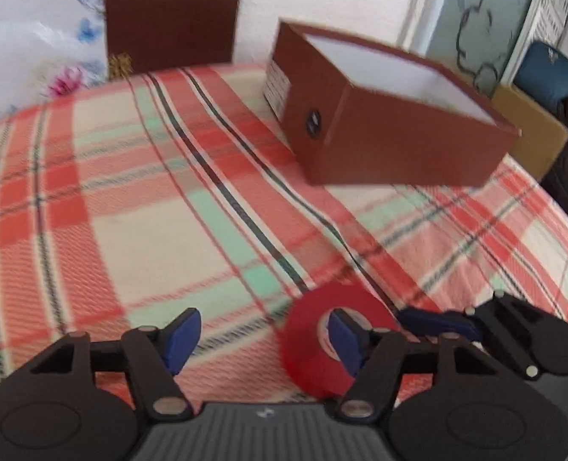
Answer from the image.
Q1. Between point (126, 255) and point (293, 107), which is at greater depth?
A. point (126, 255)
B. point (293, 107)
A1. B.

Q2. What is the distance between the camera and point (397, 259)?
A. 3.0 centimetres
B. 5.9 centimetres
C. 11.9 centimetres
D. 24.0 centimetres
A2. D.

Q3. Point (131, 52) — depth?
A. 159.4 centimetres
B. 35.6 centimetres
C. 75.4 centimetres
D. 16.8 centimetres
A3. B.

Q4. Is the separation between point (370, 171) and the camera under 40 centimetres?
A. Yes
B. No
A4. A.

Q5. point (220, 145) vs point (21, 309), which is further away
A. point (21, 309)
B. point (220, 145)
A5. B.

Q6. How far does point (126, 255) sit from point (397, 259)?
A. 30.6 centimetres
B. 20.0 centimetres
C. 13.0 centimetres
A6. B.

